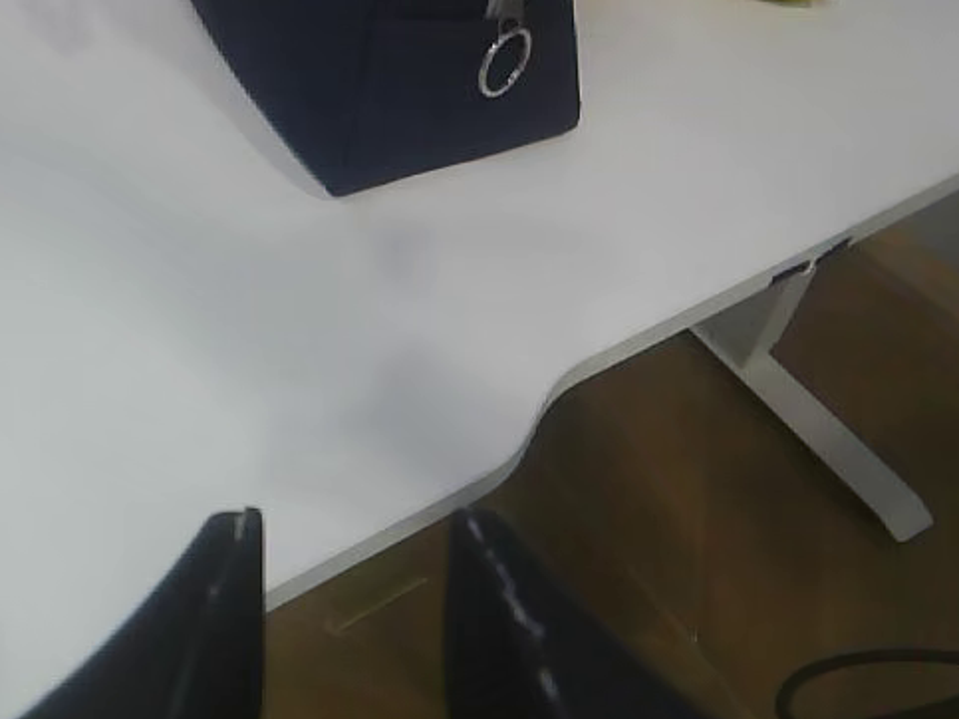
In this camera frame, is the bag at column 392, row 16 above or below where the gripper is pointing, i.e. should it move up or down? up
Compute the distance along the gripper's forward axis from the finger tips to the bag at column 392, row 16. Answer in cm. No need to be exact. 31
